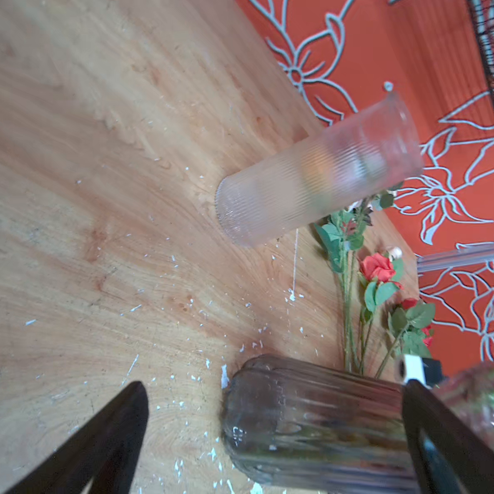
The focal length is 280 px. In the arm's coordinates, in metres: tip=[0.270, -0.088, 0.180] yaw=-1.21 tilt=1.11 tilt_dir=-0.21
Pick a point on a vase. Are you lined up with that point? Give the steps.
Vase: pixel (317, 422)
Spot straight below the gripper: (92, 375)
Error right in the image ≈ 0.126 m
Error up in the image ≈ -0.032 m
Image right, in the arm's axes = (cos(yaw), sin(yaw)) = (cos(-1.21), sin(-1.21)) = (0.353, -0.936)
Image up, in the arm's axes = (-sin(yaw), cos(yaw)) = (0.936, 0.353)
Move = error right × image right + error up × image up = 0.126 × (0.353, -0.936) + (-0.032) × (0.936, 0.353) = (0.015, -0.129) m
New position = tip + move = (0.270, -0.088) + (0.015, -0.129) = (0.285, -0.217) m
Distance to move = √(0.015² + (-0.129)²) = 0.130 m
Lined up (within 0.02 m)? 0.130 ≥ 0.02, so no
